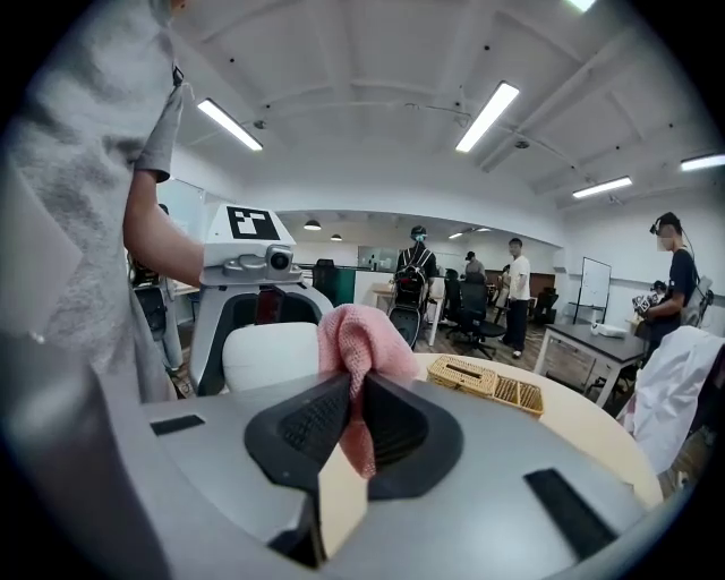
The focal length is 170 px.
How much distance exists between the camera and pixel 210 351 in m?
0.086

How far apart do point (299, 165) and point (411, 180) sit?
2.390 m

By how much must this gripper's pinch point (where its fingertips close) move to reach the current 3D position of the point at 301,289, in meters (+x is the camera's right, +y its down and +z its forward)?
(-0.057, -0.051, 0.070)

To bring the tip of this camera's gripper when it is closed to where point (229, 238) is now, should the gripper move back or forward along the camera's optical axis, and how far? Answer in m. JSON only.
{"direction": "forward", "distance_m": 0.024}

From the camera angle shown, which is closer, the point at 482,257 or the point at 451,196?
the point at 451,196

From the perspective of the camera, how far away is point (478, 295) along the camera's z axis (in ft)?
7.357

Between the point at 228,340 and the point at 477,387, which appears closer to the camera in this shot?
the point at 228,340

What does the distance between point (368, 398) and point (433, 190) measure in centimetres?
384.2

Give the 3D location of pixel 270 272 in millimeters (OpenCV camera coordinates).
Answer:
(-90, -15, 157)

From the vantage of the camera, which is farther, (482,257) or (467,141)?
(482,257)

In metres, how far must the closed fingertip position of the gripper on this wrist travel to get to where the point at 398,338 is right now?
0.037

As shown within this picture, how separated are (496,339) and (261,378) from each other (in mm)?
3692

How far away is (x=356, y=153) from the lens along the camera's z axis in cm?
298.4

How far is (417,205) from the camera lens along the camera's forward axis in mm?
3122

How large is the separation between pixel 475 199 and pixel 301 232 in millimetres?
4690

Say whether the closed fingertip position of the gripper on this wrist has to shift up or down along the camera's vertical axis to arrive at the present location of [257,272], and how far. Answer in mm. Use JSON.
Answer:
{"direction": "up", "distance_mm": 67}

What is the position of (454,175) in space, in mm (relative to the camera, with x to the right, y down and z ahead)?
(1932, -2331, 2918)

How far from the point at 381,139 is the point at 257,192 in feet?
9.630

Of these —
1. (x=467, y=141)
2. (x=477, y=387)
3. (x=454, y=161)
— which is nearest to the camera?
(x=477, y=387)

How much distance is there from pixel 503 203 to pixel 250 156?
5880 mm

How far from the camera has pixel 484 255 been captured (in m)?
4.477

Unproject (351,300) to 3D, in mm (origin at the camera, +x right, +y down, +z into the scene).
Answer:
(-194, 264, 3331)

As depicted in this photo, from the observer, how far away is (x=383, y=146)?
290.5 cm

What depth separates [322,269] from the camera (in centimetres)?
315.6

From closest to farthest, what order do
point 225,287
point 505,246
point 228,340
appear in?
point 228,340 < point 225,287 < point 505,246

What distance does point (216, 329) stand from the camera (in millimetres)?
99

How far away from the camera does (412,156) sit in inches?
114.67
